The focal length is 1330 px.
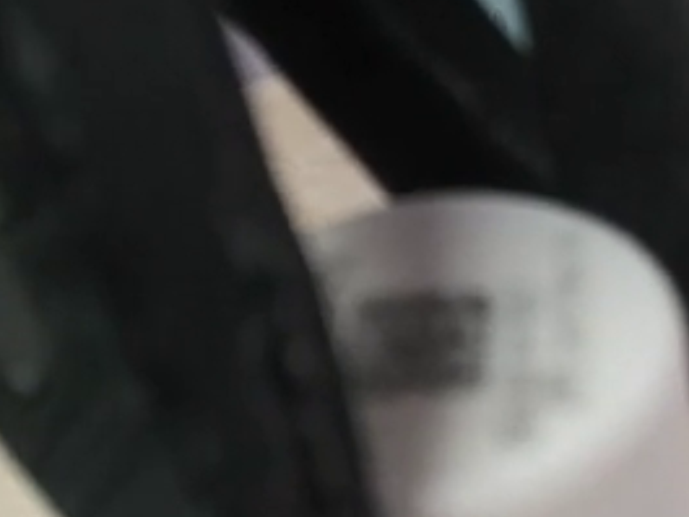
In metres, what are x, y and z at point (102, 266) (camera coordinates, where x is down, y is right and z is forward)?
(0.000, -0.009, 0.049)

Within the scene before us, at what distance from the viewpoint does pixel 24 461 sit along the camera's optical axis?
63 millimetres

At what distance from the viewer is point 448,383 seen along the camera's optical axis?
0.062 metres

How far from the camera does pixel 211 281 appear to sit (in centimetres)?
4.9

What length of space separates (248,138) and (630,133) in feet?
0.081

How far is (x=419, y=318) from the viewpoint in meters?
0.066

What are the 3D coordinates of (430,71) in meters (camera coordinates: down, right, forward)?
(-0.012, 0.006, 0.087)

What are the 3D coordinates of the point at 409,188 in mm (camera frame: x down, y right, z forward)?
(-5, 4, 87)

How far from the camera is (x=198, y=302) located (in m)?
0.049

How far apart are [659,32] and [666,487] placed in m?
0.022

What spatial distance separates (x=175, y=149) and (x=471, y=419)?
2.0 centimetres

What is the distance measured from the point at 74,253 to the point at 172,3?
0.033ft

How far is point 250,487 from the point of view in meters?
0.051

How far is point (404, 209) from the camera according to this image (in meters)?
0.074

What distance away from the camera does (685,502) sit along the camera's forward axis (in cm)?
6.4

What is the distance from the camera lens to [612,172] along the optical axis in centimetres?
6.8
